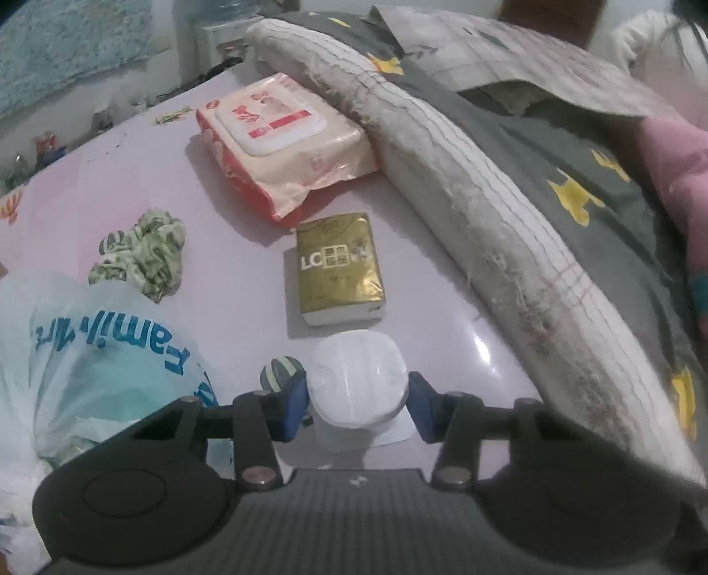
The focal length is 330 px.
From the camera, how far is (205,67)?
3.640ft

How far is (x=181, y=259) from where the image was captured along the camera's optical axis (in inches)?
8.69

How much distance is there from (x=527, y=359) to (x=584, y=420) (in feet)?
0.206

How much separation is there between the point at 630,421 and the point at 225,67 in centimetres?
151.8

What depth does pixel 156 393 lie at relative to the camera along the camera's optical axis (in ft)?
0.438

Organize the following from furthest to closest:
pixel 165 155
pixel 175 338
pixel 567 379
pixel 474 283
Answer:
1. pixel 165 155
2. pixel 474 283
3. pixel 567 379
4. pixel 175 338

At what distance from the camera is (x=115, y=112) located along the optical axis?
39.46 inches

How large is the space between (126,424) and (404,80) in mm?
327

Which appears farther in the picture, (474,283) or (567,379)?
(474,283)

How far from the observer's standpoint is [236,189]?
0.840 feet

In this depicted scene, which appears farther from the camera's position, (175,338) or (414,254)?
(414,254)

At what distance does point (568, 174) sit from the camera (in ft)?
0.923

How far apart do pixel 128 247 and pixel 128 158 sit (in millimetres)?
188

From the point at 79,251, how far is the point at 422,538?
1.155ft

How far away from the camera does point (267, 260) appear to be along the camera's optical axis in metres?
0.245

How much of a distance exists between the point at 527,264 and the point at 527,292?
18 millimetres

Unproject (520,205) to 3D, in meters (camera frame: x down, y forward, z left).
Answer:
(-0.070, 0.204, -0.113)

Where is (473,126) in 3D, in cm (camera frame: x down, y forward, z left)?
(-15.1, 23.7, -9.7)

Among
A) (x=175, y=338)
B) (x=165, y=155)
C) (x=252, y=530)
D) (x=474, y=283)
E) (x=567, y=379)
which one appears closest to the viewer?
(x=252, y=530)

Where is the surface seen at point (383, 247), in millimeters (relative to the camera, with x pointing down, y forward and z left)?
(-44, 250, -19)

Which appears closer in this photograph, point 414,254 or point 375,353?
point 375,353

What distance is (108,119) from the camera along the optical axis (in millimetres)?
1029

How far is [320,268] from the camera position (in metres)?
0.211
